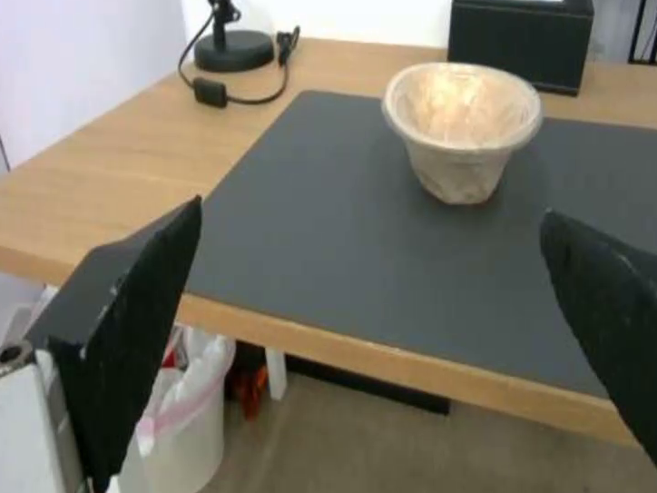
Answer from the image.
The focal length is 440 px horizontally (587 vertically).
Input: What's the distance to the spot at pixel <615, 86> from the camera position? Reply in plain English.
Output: 26.7 inches or so.
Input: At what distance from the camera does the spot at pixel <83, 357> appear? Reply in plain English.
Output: I'd say 3.1 inches.
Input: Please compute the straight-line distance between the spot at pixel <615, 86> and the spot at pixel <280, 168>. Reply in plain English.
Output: Approximately 21.6 inches.
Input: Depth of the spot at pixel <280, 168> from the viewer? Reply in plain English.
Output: 20.0 inches from the camera.
